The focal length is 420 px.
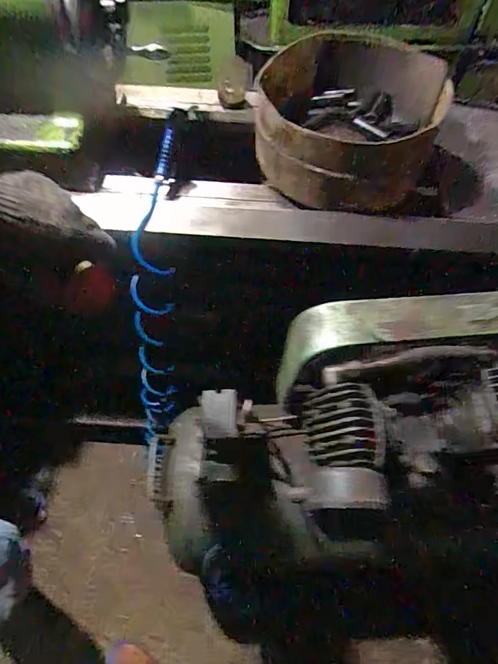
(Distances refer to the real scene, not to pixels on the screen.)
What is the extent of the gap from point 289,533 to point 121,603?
566 mm

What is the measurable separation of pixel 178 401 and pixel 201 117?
64.9 centimetres

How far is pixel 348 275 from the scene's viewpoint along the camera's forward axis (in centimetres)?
77.7

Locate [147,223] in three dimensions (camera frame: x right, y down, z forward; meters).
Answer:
(-0.167, -0.179, 0.699)

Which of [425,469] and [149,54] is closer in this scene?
[425,469]

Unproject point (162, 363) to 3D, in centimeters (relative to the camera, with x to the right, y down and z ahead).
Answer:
(-20.1, 7.3, 97.9)

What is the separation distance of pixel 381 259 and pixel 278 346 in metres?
0.309

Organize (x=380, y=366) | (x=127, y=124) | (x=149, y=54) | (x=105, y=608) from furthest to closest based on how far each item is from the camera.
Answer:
(x=105, y=608), (x=127, y=124), (x=149, y=54), (x=380, y=366)

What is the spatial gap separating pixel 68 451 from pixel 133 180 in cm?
83.2

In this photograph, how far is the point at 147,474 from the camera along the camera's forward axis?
1.237 metres

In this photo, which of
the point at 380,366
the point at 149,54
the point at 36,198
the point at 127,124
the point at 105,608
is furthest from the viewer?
the point at 105,608

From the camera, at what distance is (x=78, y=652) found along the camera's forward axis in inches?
40.23

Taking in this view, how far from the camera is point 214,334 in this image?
91.7 cm

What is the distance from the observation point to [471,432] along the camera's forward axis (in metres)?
0.609

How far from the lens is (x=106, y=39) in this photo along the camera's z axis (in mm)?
710

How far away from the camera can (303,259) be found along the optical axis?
74.8 centimetres

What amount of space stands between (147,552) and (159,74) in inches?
45.72

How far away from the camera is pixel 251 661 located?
105.4 centimetres

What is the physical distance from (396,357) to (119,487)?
0.958 m

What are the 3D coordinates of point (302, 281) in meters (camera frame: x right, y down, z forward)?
(0.101, -0.096, 0.798)

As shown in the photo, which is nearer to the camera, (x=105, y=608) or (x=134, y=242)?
(x=134, y=242)

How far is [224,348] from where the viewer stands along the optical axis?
37.25 inches
